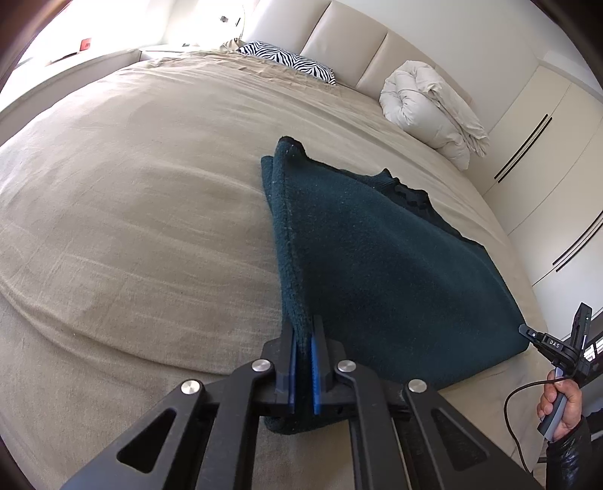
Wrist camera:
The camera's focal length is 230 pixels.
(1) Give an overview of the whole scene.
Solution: A gripper is holding a dark teal piece of fabric over a large bed with a beige sheet. A black and white patterned pillow and a bunched white duvet lie near the padded headboard, and pale cabinets with dark handles stand on the right. At the right edge, a person's hand holds another gripping device that is also at the fabric.
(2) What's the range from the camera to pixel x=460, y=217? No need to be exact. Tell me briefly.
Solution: About 0.48 m.
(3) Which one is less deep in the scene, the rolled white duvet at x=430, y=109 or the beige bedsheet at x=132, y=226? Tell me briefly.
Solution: Closer: the beige bedsheet
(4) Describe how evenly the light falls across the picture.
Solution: The light is uneven, with the upper left corner washed out by brightness while the rest is softly lit.
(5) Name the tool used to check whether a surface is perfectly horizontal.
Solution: A spirit level
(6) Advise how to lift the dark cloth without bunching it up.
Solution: Grip it by two separate corners or along one edge, then raise it slowly so it hangs flat.
